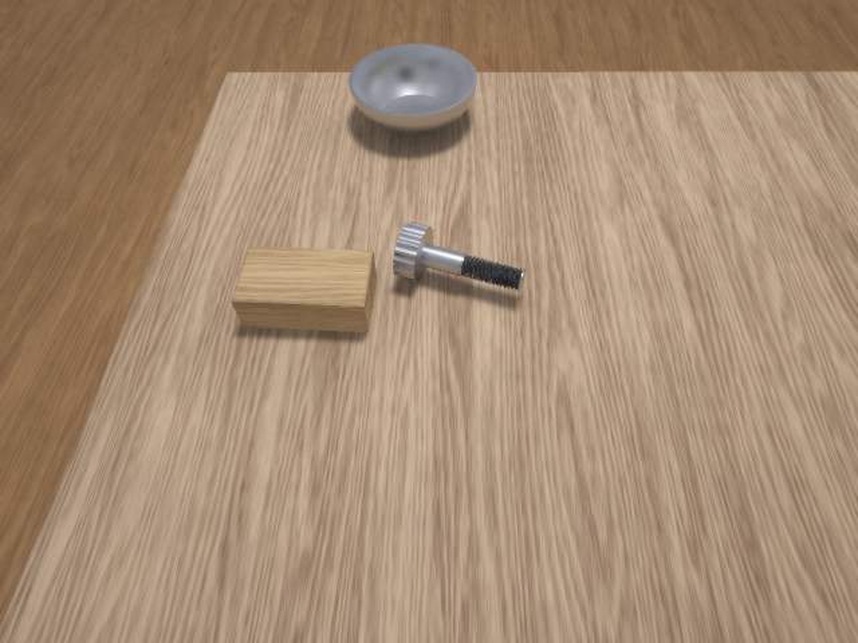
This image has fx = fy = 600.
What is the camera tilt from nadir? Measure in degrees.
36

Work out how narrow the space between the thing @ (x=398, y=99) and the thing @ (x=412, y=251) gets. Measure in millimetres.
105

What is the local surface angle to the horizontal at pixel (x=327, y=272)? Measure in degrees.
0

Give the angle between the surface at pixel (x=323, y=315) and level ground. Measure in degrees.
90

